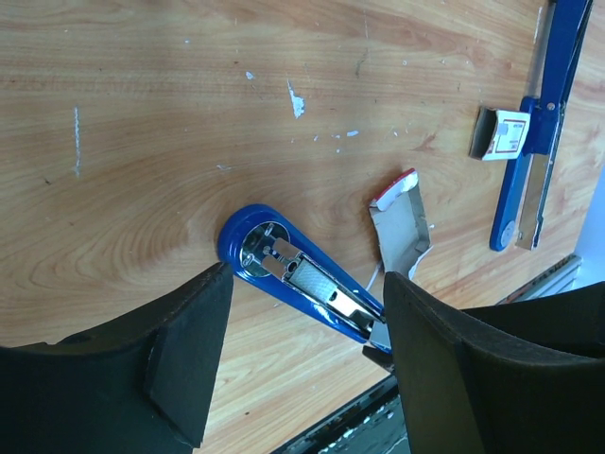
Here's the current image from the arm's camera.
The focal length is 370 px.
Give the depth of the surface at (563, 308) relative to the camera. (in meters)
0.13
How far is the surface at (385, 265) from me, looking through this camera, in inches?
10
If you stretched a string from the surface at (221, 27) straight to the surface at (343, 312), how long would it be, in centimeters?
15
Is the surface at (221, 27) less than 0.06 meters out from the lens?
Nope
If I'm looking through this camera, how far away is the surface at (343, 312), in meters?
0.20
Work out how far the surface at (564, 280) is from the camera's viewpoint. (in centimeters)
67
